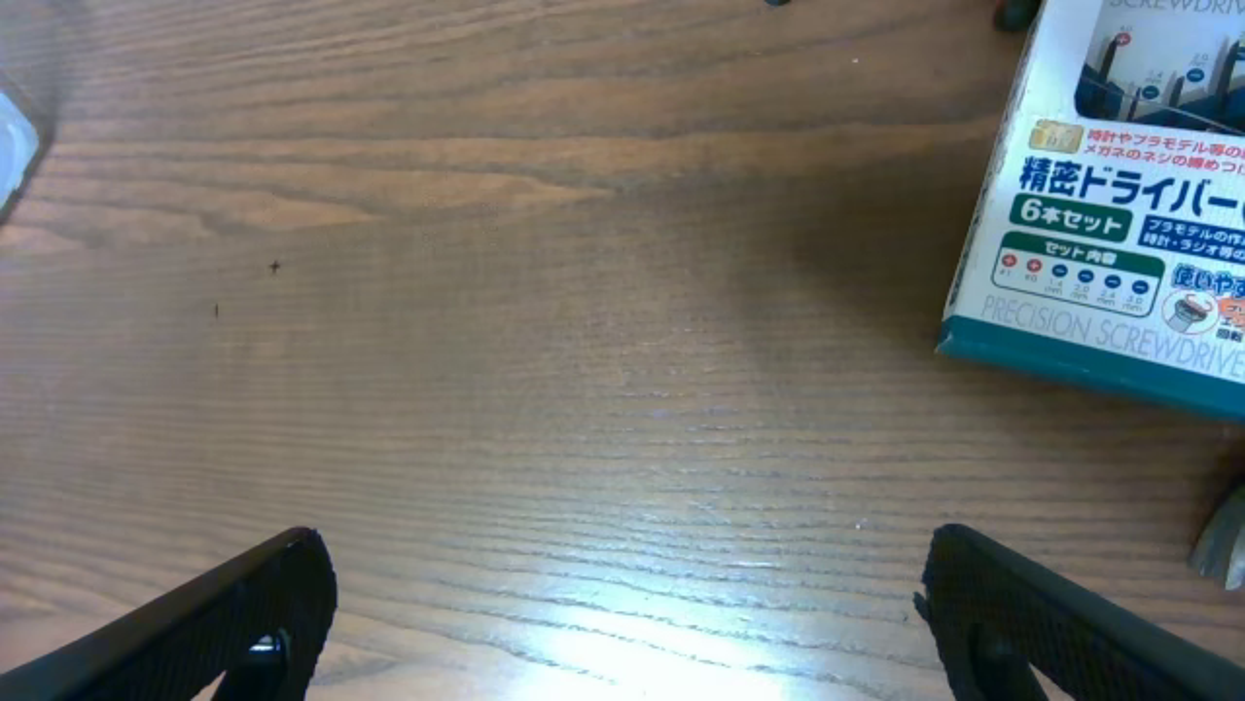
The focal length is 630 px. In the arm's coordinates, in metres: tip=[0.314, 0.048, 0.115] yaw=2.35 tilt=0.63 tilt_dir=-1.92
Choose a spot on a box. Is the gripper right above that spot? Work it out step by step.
Box: pixel (1096, 300)
Where the gripper would land: (729, 499)
Error right in the picture: about 0.104 m
Error up in the picture: about 0.059 m
Picture right, in the arm's axes = (cos(yaw), sin(yaw)) = (cos(2.35), sin(2.35)) = (-0.703, 0.711)
Picture up, in the arm's axes = (-sin(yaw), cos(yaw)) = (-0.711, -0.703)
Move = error right * picture right + error up * picture up = 0.104 * (-0.703, 0.711) + 0.059 * (-0.711, -0.703) = (-0.115, 0.032) m
Goal = tip + move = (0.314, 0.048) + (-0.115, 0.032) = (0.199, 0.080) m
Distance to move = sqrt((-0.115)^2 + 0.032^2) = 0.119 m
Lined up (within 0.02 m)? 0.119 >= 0.02, so no
